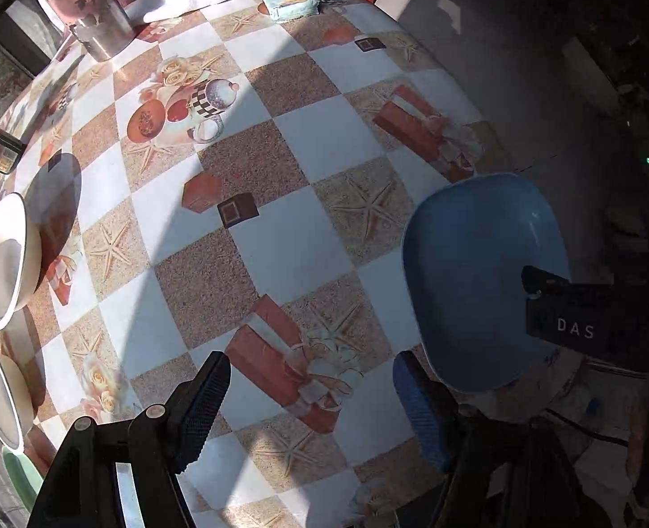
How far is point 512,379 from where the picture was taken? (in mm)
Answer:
Roughly 183 millimetres.
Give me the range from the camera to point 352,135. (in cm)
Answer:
Roughly 24.4 centimetres.
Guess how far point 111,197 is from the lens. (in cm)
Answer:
Roughly 21.3 centimetres.
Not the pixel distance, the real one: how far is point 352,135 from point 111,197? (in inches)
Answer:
Roughly 9.9 inches.
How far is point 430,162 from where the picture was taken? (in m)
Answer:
Roughly 0.250 metres.
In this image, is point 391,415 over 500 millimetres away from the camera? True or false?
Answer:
False.
